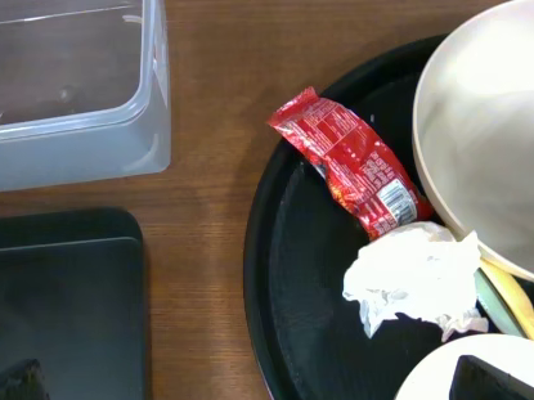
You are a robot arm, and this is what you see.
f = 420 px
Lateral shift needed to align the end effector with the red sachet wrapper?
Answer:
5.6 centimetres right.
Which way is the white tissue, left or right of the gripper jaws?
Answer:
Right.
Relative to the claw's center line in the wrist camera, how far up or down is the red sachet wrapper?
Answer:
0.4 centimetres up.
